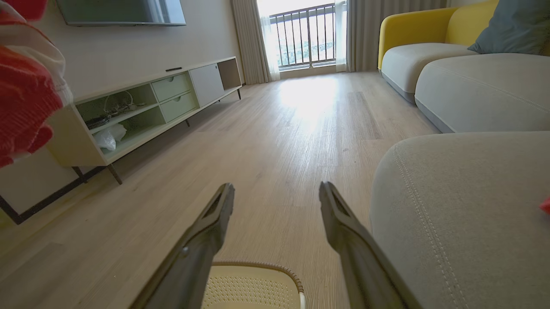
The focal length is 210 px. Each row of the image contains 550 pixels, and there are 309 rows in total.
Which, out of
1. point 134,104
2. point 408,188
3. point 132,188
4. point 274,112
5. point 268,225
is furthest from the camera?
point 274,112

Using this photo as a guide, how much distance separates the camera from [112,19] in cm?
134.0

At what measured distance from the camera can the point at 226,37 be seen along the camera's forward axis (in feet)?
9.46

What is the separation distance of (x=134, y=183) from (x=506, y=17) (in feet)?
7.46

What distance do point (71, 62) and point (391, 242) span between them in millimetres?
1762

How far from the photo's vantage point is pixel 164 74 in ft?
4.76

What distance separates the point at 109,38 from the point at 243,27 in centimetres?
212.6

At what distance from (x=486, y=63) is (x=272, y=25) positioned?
9.542 feet

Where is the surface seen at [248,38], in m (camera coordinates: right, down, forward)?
(-0.380, -1.728, 3.160)

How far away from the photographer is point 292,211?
799 millimetres

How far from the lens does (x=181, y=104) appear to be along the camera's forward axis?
64.77 inches

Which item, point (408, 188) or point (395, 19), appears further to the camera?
point (395, 19)

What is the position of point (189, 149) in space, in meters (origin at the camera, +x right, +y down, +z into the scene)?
(-0.596, -0.032, 1.504)

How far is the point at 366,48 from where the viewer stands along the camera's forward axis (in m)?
2.96

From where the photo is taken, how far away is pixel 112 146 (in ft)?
3.89

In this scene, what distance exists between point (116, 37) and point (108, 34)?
0.06 metres

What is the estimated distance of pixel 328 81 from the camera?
2740 millimetres

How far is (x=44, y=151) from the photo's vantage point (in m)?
1.13

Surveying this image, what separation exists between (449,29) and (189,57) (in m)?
2.51

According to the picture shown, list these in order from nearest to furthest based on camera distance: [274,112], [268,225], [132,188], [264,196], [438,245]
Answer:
[438,245] → [268,225] → [264,196] → [132,188] → [274,112]

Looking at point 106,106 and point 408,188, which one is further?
point 106,106

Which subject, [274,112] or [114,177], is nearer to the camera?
[114,177]

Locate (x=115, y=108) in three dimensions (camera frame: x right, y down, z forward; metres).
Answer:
(-0.998, -0.287, 1.321)
